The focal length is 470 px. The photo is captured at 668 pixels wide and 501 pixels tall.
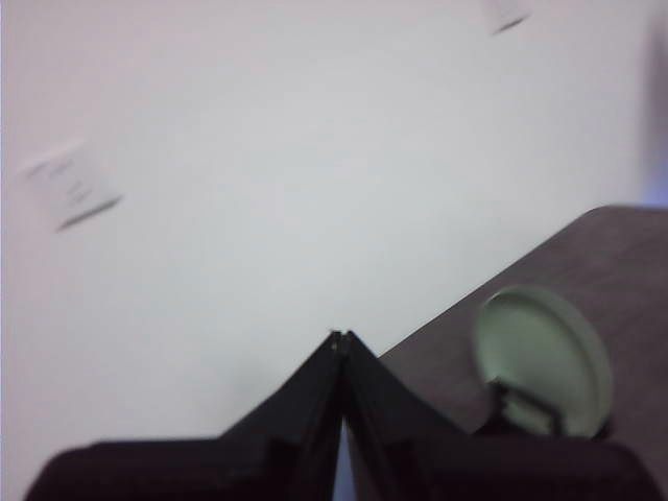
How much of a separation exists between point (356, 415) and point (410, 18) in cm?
89.6

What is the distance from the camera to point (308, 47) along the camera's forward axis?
788 mm

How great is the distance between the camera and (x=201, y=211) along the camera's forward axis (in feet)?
2.46

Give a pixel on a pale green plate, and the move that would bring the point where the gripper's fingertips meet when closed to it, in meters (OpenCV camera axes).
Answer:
(543, 360), offset (0.253, 0.109, 0.479)

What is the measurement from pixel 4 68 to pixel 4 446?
1.712 feet

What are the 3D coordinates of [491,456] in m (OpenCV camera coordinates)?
(0.017, 0.023, 0.054)

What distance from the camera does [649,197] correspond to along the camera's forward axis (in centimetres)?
126.0

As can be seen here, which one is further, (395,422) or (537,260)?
(537,260)

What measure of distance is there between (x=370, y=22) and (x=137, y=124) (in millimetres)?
429

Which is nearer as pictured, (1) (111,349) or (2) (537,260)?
(1) (111,349)

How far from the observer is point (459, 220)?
3.222 feet

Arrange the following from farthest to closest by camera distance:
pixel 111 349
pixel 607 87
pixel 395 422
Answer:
pixel 607 87, pixel 111 349, pixel 395 422

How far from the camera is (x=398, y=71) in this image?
0.87m

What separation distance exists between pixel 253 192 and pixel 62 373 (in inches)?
15.31

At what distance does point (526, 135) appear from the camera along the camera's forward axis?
102.9cm

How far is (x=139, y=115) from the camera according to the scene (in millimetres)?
695

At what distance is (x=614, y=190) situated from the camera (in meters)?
1.19

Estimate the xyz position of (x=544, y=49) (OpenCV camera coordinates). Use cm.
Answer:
(42.9, -42.8, 101.1)
